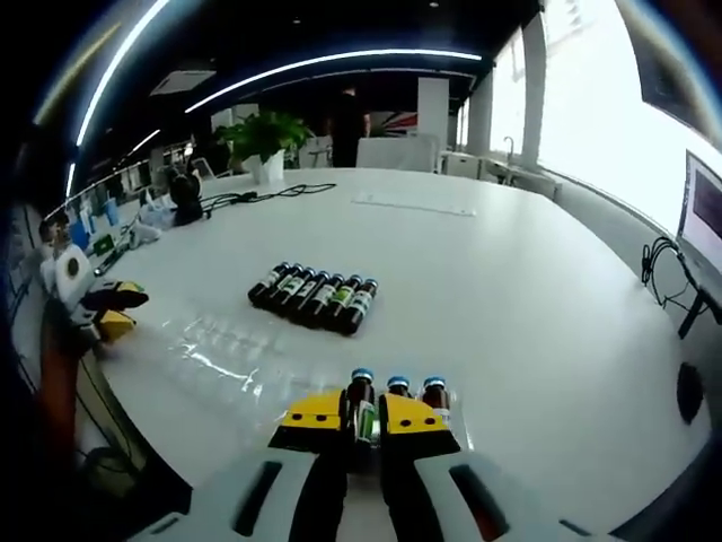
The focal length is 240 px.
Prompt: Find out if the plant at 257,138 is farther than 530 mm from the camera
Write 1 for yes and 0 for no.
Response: 1

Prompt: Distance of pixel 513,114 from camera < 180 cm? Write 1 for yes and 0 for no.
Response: 0

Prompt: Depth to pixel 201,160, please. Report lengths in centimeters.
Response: about 234.4 cm

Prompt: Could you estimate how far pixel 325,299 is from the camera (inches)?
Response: about 8.8 in

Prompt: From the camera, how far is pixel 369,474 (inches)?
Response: about 3.8 in

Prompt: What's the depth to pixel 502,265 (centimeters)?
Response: about 31.4 cm

